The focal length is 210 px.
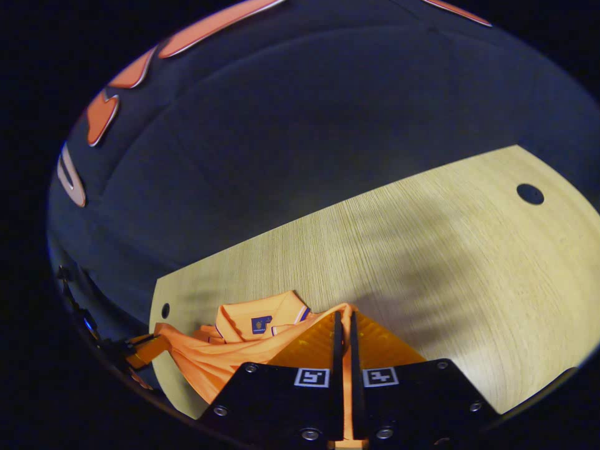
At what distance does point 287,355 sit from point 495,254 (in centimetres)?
24.1

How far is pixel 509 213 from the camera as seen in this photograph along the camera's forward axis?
0.514 ft

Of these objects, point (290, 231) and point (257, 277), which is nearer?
point (257, 277)

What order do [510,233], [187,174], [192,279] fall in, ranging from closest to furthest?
[510,233], [187,174], [192,279]

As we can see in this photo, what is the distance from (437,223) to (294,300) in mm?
218

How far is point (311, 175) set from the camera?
278 mm

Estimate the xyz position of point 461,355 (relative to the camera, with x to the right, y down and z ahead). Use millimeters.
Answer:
(143, 143, 101)

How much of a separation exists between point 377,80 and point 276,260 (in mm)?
315

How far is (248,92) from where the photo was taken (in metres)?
0.17

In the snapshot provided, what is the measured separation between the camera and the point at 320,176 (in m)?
0.28

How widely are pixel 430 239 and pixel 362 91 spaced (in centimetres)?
21.9

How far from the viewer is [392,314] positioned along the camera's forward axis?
0.17 meters

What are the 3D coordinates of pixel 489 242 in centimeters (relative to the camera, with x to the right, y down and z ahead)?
(22.1, 2.2, 15.7)

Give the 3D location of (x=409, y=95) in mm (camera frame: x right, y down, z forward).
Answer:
(118, -181, 165)

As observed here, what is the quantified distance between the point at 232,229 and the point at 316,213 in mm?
162

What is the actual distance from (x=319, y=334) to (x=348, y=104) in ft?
0.82

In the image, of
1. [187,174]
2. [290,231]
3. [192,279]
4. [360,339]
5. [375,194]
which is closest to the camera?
[360,339]

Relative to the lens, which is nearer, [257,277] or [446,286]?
[446,286]

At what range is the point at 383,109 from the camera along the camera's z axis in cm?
18.8

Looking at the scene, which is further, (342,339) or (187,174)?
(187,174)

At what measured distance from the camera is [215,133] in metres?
0.21

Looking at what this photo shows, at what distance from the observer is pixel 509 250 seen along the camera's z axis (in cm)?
13.3

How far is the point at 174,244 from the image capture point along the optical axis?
1.302 feet
